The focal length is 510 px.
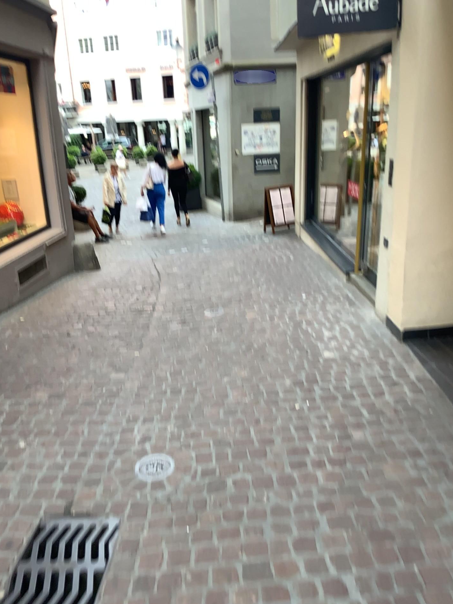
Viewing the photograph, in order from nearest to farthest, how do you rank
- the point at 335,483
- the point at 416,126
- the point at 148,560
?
the point at 148,560 < the point at 335,483 < the point at 416,126

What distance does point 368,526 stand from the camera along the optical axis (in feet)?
6.87

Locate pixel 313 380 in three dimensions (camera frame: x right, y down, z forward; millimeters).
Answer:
(589, 533, 3449)

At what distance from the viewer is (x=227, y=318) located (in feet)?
16.0

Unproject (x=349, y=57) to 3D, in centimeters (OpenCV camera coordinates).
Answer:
(100, -199, 411)

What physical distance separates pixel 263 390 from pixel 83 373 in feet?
4.45

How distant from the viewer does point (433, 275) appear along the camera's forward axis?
3801 mm

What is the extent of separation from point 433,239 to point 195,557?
2.78 m

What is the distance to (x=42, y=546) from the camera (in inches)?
83.3

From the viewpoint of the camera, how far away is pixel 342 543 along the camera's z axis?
2.02 metres

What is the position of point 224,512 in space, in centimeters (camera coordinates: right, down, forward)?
(-1, 92, 224)

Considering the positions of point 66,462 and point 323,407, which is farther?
point 323,407

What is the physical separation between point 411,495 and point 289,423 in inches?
32.1

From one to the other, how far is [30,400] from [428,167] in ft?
10.3

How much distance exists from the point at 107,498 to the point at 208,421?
79cm

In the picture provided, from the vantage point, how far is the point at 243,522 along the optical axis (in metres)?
2.17

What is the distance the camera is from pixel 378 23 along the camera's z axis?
3.70 m

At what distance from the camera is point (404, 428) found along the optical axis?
9.22 feet

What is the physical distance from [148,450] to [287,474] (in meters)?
0.76

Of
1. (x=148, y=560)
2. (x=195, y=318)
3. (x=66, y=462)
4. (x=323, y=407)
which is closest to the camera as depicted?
(x=148, y=560)

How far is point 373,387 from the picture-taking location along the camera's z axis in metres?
3.30

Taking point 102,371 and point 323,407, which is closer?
point 323,407
